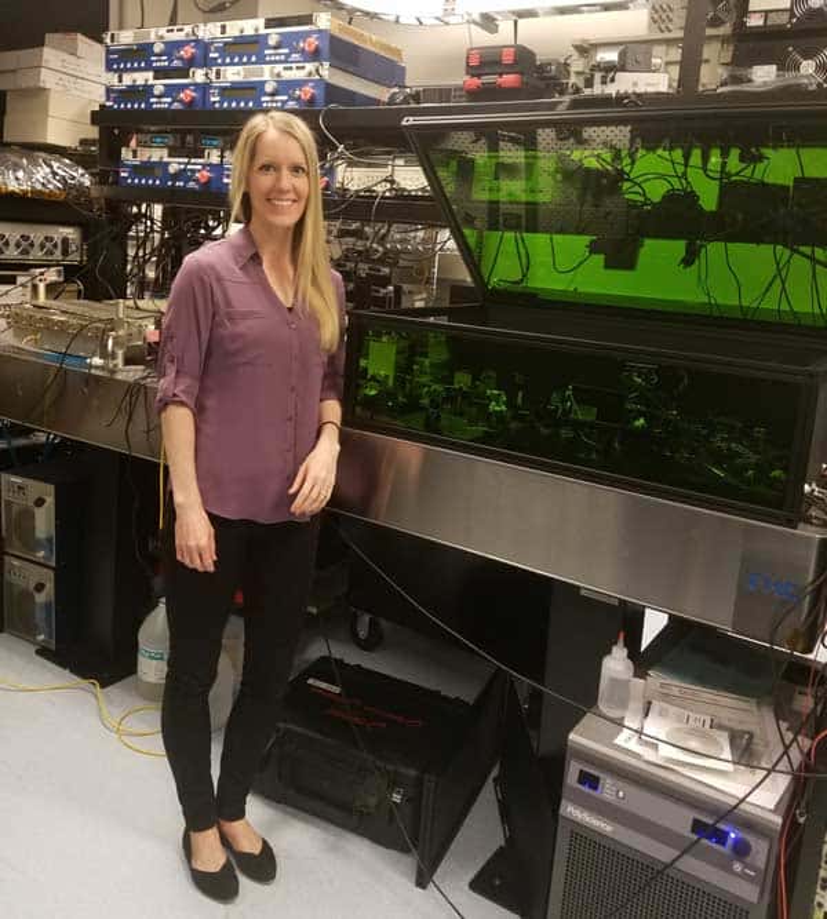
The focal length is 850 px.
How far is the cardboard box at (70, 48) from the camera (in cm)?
318.2
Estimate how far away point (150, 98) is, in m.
2.377
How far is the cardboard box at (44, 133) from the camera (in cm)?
309.4
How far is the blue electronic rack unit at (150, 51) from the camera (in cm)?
236.5
